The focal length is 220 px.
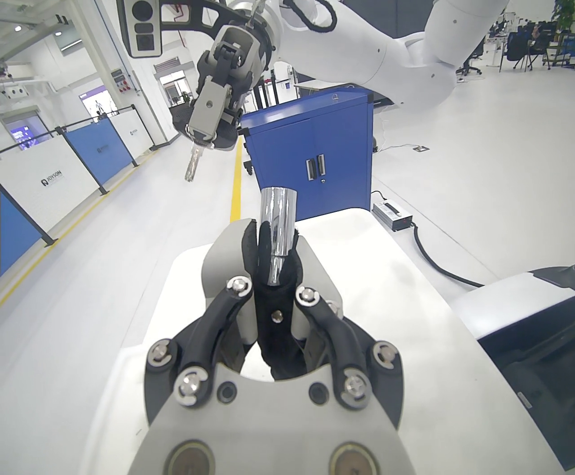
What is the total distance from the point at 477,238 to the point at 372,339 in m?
1.621

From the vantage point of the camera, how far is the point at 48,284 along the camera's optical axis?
190.9 centimetres

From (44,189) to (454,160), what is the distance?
4849 millimetres

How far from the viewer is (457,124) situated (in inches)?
99.81

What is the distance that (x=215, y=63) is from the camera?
7.16 inches

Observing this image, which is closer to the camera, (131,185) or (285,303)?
(285,303)

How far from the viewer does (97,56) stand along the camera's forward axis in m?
3.931

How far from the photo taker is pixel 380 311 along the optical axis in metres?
0.382

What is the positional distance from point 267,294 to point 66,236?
381.1 cm

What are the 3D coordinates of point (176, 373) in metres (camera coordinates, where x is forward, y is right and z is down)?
(0.067, -0.031, 0.042)

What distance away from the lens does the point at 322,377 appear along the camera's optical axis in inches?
2.45

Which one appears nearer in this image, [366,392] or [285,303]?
[366,392]

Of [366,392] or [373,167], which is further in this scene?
[373,167]

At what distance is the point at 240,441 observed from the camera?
0.049 m

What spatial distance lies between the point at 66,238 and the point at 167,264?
210.5cm

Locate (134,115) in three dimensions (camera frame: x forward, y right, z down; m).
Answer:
(4.716, -3.194, -2.868)

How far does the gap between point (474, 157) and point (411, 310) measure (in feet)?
7.826

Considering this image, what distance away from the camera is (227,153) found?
147.74 inches

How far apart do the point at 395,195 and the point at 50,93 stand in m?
6.603

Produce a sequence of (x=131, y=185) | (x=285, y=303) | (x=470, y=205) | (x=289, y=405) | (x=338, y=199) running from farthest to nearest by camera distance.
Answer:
(x=131, y=185), (x=470, y=205), (x=338, y=199), (x=285, y=303), (x=289, y=405)

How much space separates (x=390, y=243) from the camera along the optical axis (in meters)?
0.502

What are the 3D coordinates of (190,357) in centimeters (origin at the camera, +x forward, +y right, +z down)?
(6.4, -2.6, 3.5)

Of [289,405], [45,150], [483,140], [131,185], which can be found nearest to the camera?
[289,405]
